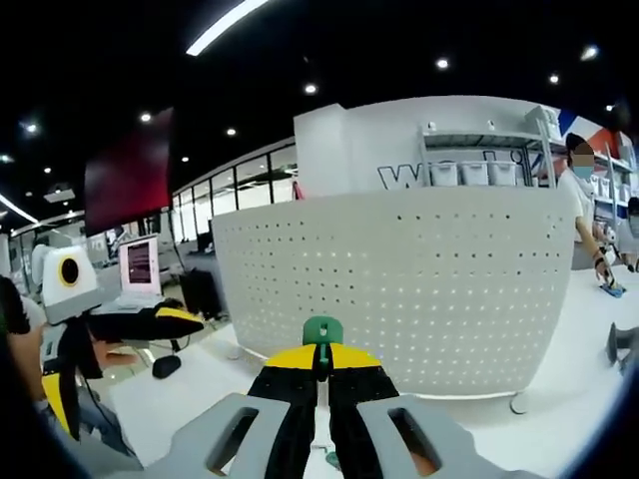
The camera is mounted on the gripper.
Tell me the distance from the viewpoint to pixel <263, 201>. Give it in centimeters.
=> Approximately 406 cm.
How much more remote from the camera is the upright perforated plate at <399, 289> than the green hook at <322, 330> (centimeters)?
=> Around 16 cm deeper.
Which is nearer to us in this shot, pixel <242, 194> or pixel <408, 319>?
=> Should be pixel <408, 319>.
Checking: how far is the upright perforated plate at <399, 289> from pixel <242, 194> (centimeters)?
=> That's roughly 461 cm.
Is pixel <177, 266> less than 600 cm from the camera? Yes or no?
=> yes
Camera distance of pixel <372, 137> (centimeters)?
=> Depth: 242 cm.
